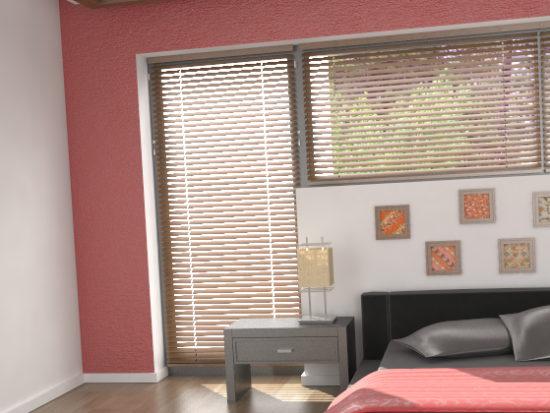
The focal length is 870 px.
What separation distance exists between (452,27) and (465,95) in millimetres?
430

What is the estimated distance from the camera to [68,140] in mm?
5656

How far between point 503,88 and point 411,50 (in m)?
0.59

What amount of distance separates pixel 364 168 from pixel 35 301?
215cm

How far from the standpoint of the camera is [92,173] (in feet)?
18.5

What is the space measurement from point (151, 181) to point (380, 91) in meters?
1.58

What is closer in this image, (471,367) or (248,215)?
(471,367)

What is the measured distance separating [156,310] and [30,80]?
1.65 m

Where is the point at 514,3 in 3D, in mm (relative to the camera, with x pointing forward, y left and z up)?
(5089, -1366, 1158)

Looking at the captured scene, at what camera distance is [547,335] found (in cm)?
420

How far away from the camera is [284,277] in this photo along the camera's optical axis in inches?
220

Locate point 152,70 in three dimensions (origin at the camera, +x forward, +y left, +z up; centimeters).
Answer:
(575, 80, 89)

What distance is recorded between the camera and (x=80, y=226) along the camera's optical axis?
565 cm

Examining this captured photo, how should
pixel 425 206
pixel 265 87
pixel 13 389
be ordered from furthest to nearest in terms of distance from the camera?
pixel 265 87 → pixel 425 206 → pixel 13 389

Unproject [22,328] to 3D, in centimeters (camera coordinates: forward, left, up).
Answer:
(491, 144, -70)

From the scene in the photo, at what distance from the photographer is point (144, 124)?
5632mm

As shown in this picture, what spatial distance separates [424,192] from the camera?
511 centimetres

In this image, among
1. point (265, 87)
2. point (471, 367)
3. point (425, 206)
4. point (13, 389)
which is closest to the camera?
point (471, 367)

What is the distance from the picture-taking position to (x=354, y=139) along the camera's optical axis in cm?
553

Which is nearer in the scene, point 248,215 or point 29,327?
point 29,327

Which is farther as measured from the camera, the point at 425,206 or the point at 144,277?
the point at 144,277

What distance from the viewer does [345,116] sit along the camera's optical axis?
218 inches

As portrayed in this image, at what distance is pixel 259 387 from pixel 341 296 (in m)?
0.75
